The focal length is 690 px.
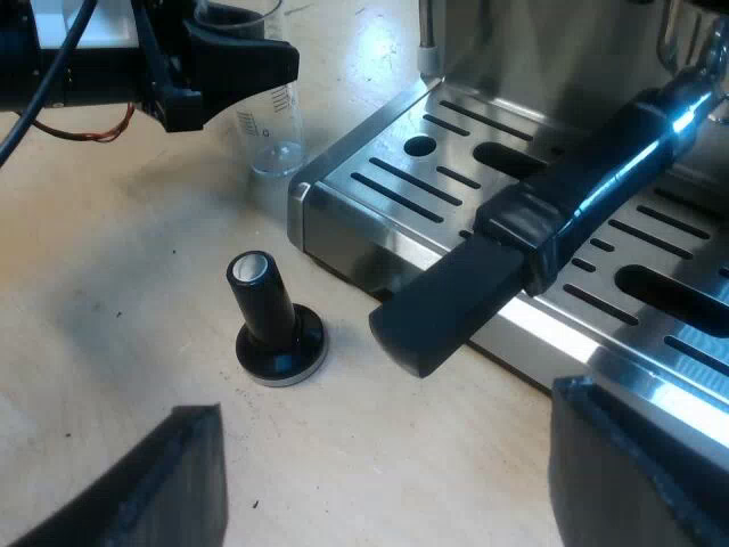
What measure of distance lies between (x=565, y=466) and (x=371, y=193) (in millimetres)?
284

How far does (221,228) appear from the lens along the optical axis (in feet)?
1.528

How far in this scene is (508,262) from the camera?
20.1 cm

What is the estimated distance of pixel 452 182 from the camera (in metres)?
0.378

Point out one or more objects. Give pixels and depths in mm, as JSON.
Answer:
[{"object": "holder handle", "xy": [537, 222], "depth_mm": 204}, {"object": "tamper", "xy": [273, 319], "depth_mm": 355}, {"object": "slotted drip tray", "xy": [376, 198], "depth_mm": 378}]

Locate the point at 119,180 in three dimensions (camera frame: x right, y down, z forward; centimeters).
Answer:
(-18.7, -7.8, 51.5)

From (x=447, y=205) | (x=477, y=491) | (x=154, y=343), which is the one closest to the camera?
(x=477, y=491)

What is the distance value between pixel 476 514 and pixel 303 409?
10.4 centimetres

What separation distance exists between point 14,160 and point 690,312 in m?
0.497

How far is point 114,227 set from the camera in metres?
0.482

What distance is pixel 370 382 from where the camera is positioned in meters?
0.371

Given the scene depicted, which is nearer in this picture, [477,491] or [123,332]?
[477,491]

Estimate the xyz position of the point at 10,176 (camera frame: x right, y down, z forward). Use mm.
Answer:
(-277, -85, 536)

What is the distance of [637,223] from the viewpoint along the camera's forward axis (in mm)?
340

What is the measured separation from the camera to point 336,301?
0.410 m

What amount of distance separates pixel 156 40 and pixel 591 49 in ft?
0.750

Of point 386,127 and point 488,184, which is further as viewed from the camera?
point 386,127

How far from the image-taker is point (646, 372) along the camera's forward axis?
0.287 metres
